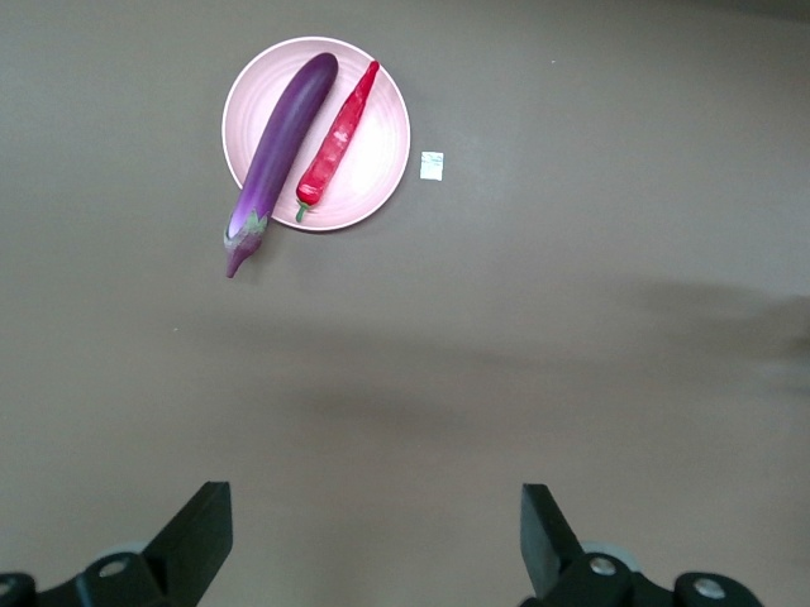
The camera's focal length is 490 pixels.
Find: distance between gripper tips and the pink plate seen at (384, 152). Give it in mm.
Answer: 440 millimetres.
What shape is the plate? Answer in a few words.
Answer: Round, like a circle
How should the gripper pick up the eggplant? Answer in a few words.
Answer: Gently, around its middle
Relative to the gripper, is the eggplant seen at (279, 152) on the left? Return a boolean.
Answer: True
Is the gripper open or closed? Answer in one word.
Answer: Open
